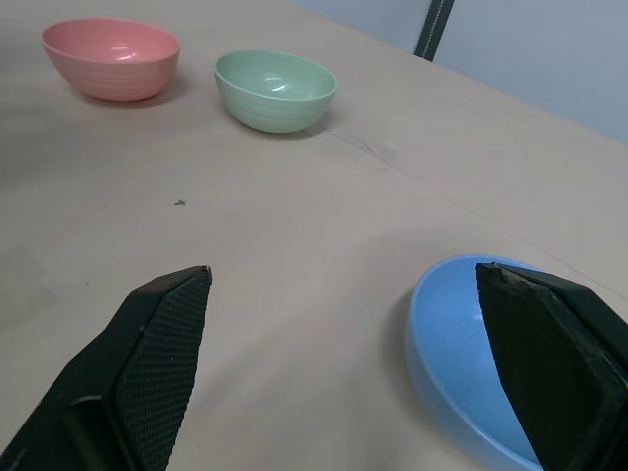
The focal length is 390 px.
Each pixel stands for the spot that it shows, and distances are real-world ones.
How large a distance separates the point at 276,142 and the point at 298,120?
0.036m

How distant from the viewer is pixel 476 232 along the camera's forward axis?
372 millimetres

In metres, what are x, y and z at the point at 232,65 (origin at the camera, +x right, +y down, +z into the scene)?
(-0.087, -0.182, 0.414)

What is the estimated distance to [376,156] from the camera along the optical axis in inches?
17.08

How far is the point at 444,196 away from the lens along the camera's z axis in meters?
0.405

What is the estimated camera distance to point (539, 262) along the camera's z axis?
0.356 meters

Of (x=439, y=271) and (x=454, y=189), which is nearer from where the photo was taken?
(x=439, y=271)

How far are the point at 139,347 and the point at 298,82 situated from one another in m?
0.441

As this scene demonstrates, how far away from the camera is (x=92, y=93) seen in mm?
378

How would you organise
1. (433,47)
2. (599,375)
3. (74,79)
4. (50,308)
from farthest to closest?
(433,47) > (74,79) > (50,308) > (599,375)

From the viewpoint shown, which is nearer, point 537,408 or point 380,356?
point 537,408

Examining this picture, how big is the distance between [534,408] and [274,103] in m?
0.341

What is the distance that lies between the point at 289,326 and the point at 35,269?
0.171 metres

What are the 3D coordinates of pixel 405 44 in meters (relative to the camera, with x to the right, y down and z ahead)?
(0.206, -0.433, 0.878)

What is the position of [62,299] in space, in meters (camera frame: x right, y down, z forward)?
(-0.158, 0.040, 0.241)

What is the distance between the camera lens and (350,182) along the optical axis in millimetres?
389

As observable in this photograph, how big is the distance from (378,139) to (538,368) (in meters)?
0.416

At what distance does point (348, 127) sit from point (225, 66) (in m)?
0.155

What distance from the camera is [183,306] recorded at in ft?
0.273

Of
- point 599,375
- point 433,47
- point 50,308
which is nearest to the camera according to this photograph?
point 599,375

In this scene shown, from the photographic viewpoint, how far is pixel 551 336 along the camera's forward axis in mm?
69

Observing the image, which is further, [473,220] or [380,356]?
[473,220]

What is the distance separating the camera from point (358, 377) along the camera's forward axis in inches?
9.39
